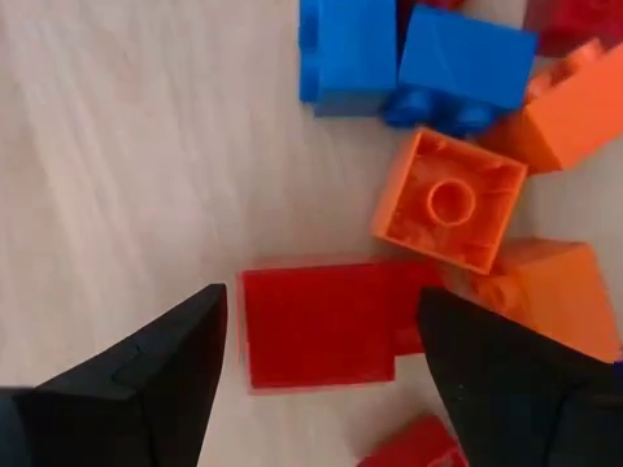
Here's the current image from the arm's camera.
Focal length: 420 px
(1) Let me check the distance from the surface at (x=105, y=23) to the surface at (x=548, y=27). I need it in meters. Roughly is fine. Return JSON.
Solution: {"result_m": 0.14}
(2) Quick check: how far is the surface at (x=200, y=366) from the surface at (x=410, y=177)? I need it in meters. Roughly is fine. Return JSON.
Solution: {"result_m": 0.08}
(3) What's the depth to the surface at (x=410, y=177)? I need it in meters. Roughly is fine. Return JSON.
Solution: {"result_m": 0.13}
